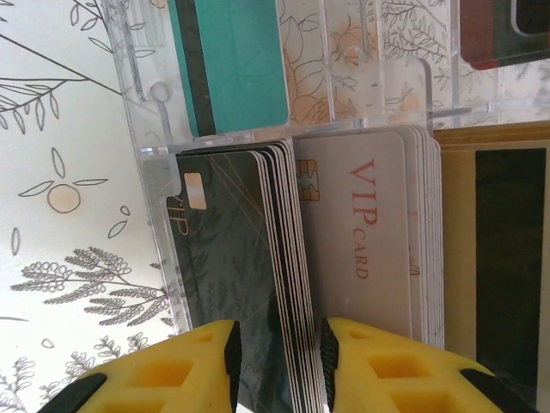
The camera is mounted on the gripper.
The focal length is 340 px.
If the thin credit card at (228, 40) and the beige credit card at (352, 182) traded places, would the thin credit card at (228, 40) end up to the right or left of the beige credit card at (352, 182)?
right
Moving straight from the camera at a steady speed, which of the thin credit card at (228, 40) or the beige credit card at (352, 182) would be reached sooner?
the beige credit card
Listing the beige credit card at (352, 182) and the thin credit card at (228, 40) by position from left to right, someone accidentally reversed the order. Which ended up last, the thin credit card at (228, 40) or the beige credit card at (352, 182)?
the thin credit card
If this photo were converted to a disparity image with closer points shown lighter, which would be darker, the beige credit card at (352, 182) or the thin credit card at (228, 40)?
the thin credit card
